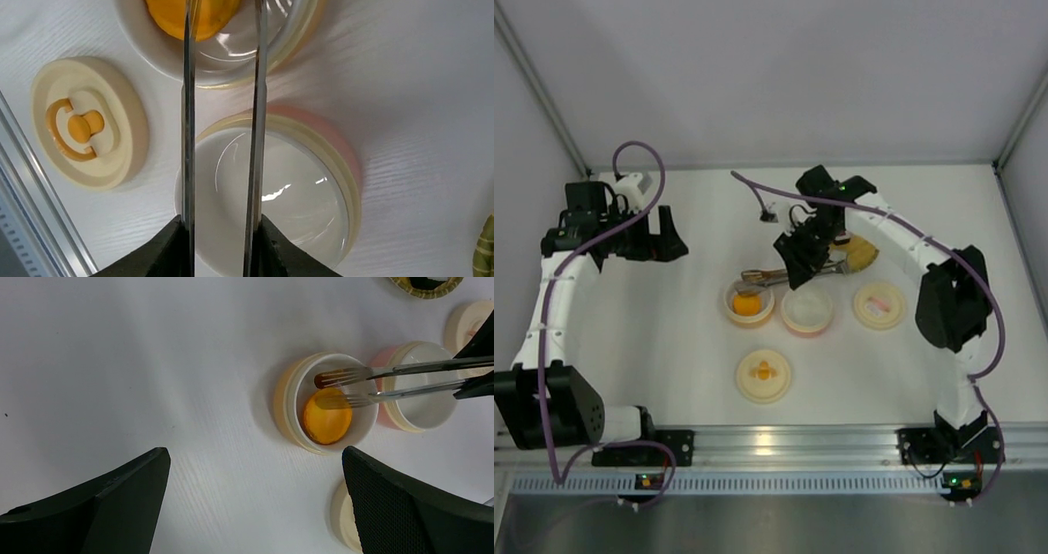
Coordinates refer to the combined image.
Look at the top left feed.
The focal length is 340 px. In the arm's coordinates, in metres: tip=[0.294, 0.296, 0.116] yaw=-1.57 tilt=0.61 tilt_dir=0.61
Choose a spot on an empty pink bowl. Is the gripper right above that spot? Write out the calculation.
Empty pink bowl: pixel (295, 189)
Where the gripper would land: (272, 158)
Error right in the picture ≈ 0.018 m
Error up in the picture ≈ -0.019 m
Picture right, in the arm's axes = (cos(yaw), sin(yaw)) = (cos(-1.57), sin(-1.57)) = (0.001, -1.000)
Picture up, in the arm's axes = (-sin(yaw), cos(yaw)) = (1.000, 0.001)
Move = error right · picture right + error up · picture up = 0.018 · (0.001, -1.000) + (-0.019) · (1.000, 0.001) = (-0.019, -0.018) m
Target = tip + move = (0.294, 0.296) + (-0.019, -0.018) = (0.275, 0.278) m
Distance to move = √((-0.019)² + (-0.018)²) = 0.026 m
Lined up (within 0.02 m)? 0.026 ≥ 0.02, so no
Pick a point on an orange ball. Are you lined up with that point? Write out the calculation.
Orange ball: pixel (166, 1)
Where the gripper would land: (272, 158)
Error right in the picture ≈ -0.060 m
Error up in the picture ≈ 0.096 m
Picture right, in the arm's axes = (cos(yaw), sin(yaw)) = (cos(-1.57), sin(-1.57)) = (0.001, -1.000)
Picture up, in the arm's axes = (-sin(yaw), cos(yaw)) = (1.000, 0.001)
Move = error right · picture right + error up · picture up = -0.060 · (0.001, -1.000) + 0.096 · (1.000, 0.001) = (0.096, 0.060) m
Target = tip + move = (0.294, 0.296) + (0.096, 0.060) = (0.390, 0.356) m
Distance to move = √(0.096² + 0.060²) = 0.113 m
Lined up (within 0.02 m)? 0.113 ≥ 0.02, so no
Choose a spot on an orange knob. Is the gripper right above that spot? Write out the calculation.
Orange knob: pixel (89, 122)
Where the gripper would land: (272, 158)
Error right in the picture ≈ -0.154 m
Error up in the picture ≈ 0.012 m
Picture right, in the arm's axes = (cos(yaw), sin(yaw)) = (cos(-1.57), sin(-1.57)) = (0.001, -1.000)
Picture up, in the arm's axes = (-sin(yaw), cos(yaw)) = (1.000, 0.001)
Move = error right · picture right + error up · picture up = -0.154 · (0.001, -1.000) + 0.012 · (1.000, 0.001) = (0.012, 0.154) m
Target = tip + move = (0.294, 0.296) + (0.012, 0.154) = (0.306, 0.450) m
Distance to move = √(0.012² + 0.154²) = 0.154 m
Lined up (within 0.02 m)? 0.154 ≥ 0.02, so no
